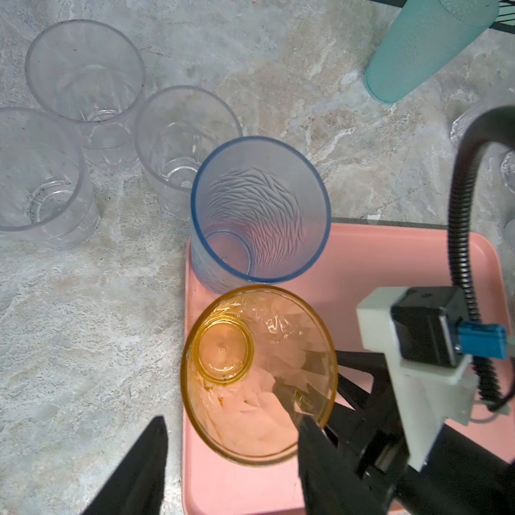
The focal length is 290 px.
* **the blue tumbler @ (434, 29) lateral offset from jaws (cm; count right as positive):** 20
* **up/down move to align with the blue tumbler @ (434, 29) (tool frame) (cm; use signs: + is up):** 15
* **the tray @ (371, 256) left-right offset from the jaws (cm; positive means right):** 16
* **end effector approach distance the tray (cm):** 24
* **end effector to the blue tumbler @ (434, 29) axial (cm):** 29
